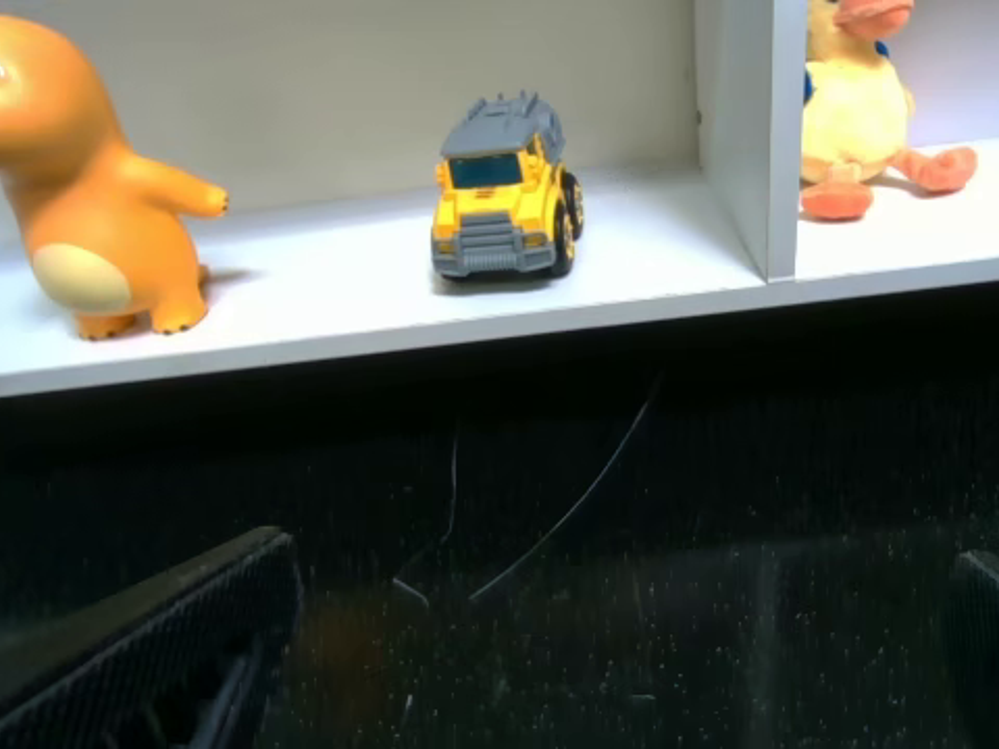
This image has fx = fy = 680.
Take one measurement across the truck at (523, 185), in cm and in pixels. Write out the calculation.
True size ≈ 7.4 cm
Opposite edges: (440, 187), (580, 184)
Size in the image = √((580 − 440)² + (187 − 184)²) = 140 px
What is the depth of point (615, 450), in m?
0.358
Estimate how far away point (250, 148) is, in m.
0.446
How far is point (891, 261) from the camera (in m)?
0.293
